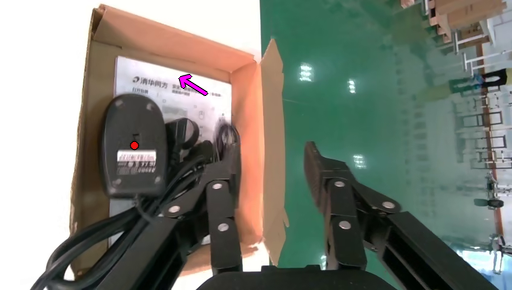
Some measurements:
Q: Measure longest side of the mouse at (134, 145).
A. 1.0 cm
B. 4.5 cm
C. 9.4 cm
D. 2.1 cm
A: C. 9.4 cm
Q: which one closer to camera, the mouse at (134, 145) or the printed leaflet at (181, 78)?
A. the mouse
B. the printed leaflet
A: A. the mouse
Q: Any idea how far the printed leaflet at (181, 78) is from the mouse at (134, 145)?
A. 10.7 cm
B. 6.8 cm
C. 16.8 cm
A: A. 10.7 cm
